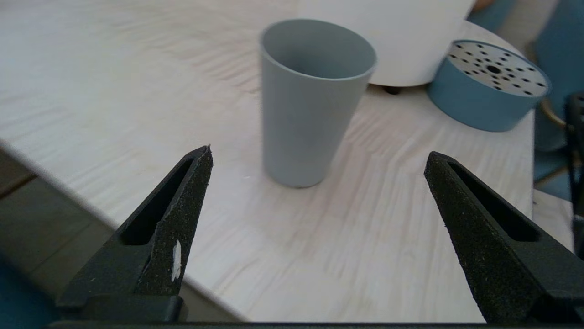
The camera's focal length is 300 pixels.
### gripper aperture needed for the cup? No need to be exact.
Measured across, the cup comes to 7 cm.

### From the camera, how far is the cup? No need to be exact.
The cup appears at a camera distance of 19 cm.

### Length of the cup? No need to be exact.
The real-world length of the cup comes to approximately 13 cm.

